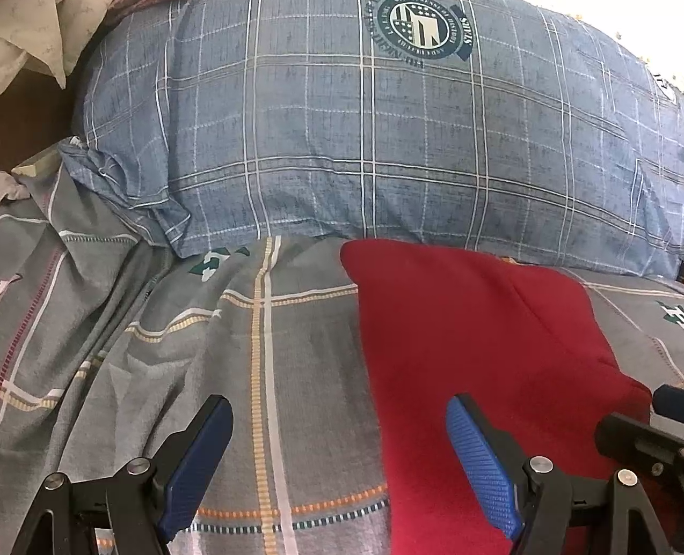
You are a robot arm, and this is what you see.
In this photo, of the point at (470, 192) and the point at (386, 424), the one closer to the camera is the point at (386, 424).
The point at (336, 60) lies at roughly 38 cm from the camera.
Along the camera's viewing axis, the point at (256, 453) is 18 cm out.
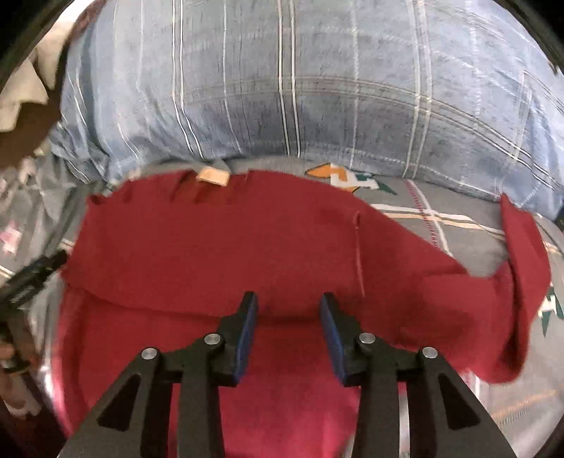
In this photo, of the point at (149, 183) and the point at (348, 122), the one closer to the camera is the point at (348, 122).
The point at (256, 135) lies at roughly 25 cm from the camera.
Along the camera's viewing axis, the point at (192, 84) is 21 cm out.
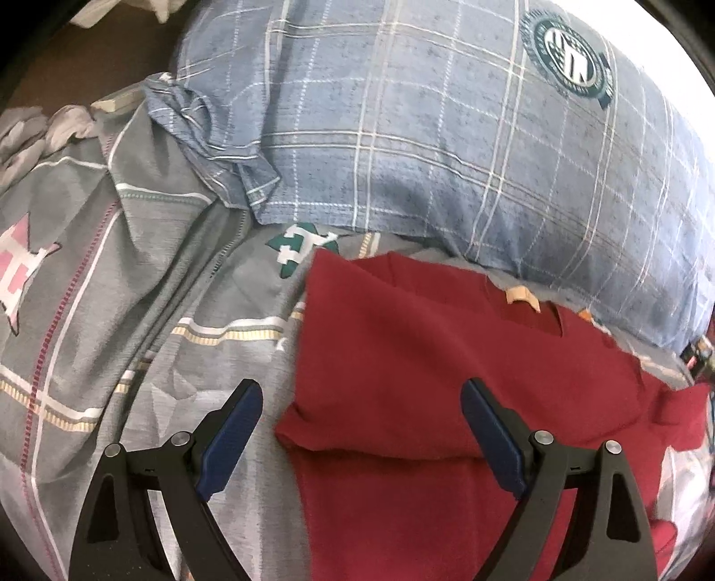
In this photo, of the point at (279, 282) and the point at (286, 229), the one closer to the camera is the point at (279, 282).
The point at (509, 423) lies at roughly 7 cm from the camera.
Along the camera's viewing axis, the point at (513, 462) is 6 cm out.
